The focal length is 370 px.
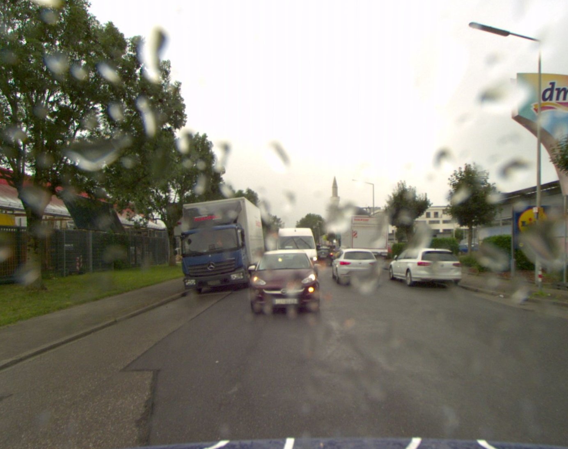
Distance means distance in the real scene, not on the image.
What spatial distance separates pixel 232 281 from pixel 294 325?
5762 mm

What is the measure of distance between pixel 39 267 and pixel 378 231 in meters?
19.7

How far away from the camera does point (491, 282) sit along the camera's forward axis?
14799mm

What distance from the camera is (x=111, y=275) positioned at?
2093 centimetres

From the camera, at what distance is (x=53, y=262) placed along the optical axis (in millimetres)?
18238

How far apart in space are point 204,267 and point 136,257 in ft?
52.5

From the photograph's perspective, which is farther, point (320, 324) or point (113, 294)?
point (113, 294)

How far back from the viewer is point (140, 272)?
23365 mm

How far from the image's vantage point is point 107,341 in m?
7.33

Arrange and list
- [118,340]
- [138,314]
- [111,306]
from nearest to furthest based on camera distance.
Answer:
[118,340], [138,314], [111,306]

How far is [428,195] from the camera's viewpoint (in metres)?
34.3

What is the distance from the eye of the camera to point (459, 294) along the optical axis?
12080 millimetres

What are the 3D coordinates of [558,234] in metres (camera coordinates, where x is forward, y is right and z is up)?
(22.90, 17.06, -0.67)

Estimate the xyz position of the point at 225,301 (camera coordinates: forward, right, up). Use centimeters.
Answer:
(1176, -185, -248)

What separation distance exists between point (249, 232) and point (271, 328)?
310 inches

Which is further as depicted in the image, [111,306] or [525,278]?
[525,278]

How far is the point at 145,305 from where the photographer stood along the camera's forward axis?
1172 cm

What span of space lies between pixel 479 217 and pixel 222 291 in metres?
16.7

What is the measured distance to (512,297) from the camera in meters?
10.8

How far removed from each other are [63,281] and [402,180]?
28.4m

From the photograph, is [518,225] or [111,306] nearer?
[111,306]

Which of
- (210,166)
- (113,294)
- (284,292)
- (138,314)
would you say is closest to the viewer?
(284,292)

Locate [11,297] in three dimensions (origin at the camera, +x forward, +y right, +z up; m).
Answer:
(12.17, -8.87, -2.41)
